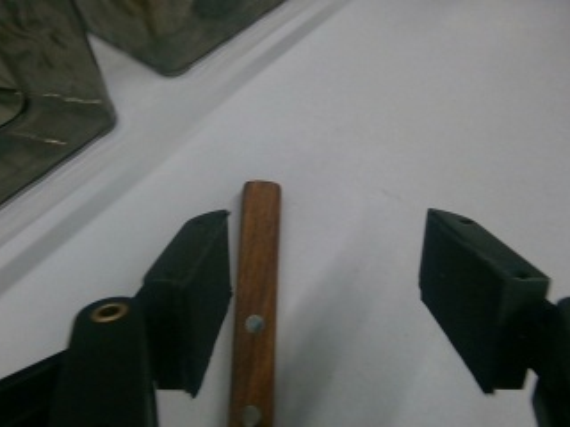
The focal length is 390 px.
how far between the spot at pixel 20,66 and the spot at pixel 43,328
[millimeters] No need to be exact. ~90 millimetres
How far off is the spot at pixel 20,66 from whoever took this picture, in millimeters? No need to be exact. ~133 millimetres
Compute the depth of the spot at pixel 43,196 in camera coordinates. [millimeters] No need to be exact. ~161 millimetres
Please determine how far apart the spot at pixel 89,214 and the spot at pixel 86,281 are. [millimeters] No need to be exact. ~30 millimetres
I need to know which of the spot at pixel 560,63 and the spot at pixel 86,281 is farther from the camera. the spot at pixel 560,63
What distance is there between the spot at pixel 560,63 and the spot at pixel 43,196, in millimeters? No need to be exact. ~296 millimetres
In this picture, how far from the camera is the spot at pixel 89,214, in millimeters? No need to be exact. ~157 millimetres
For this image, determine the depth of the spot at pixel 180,353. [millimeters] No need to be exact. ~69 millimetres
